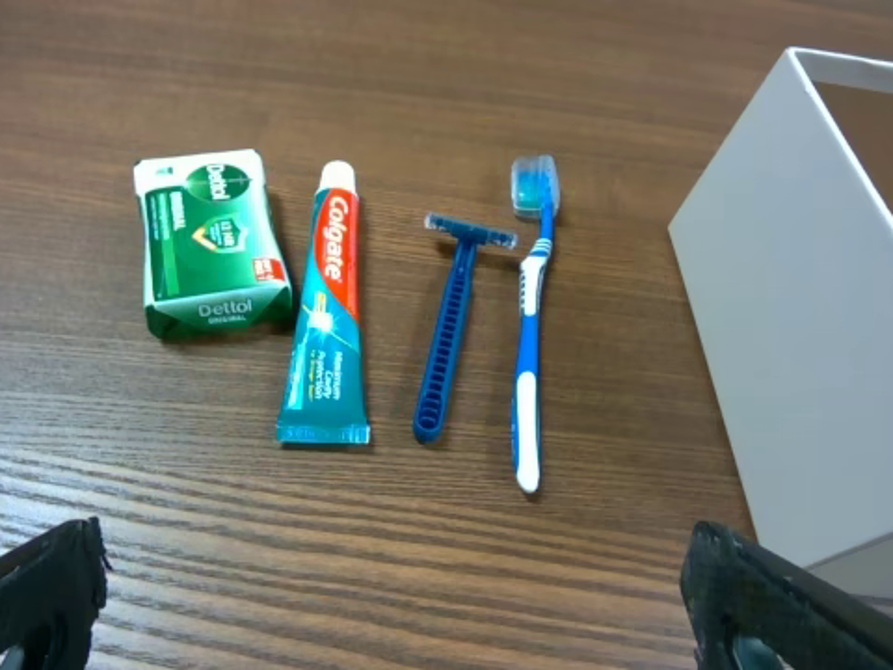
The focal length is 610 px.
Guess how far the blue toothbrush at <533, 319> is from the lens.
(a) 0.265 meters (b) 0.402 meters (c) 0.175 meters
a
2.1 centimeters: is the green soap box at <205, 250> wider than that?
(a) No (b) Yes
b
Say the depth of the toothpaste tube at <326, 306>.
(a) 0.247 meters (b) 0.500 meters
a
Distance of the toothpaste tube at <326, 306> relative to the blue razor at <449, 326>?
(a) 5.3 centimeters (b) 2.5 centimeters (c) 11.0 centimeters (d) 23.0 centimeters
a
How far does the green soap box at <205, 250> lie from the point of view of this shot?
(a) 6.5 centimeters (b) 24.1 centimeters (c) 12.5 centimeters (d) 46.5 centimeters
b
